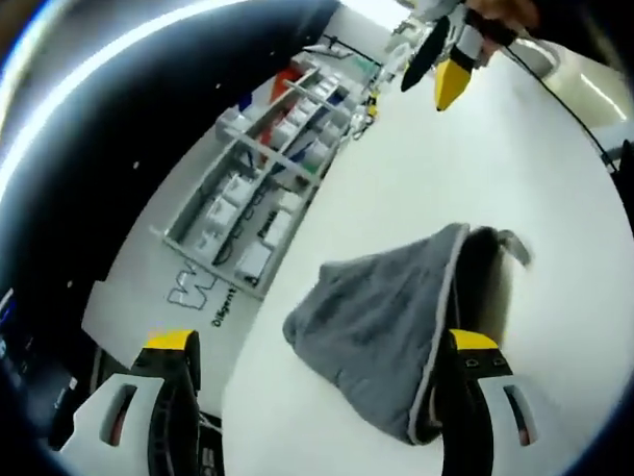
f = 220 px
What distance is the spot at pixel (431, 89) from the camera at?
About 44.9 centimetres from the camera.
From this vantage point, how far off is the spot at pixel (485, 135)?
19.9 centimetres.
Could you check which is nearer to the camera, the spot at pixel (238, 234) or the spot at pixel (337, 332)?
The closer one is the spot at pixel (337, 332).
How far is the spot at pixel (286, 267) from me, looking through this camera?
About 96.0 centimetres.
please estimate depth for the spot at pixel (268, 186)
The camera is 312.3 centimetres from the spot at pixel (268, 186).
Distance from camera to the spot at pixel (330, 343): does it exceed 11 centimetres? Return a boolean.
true
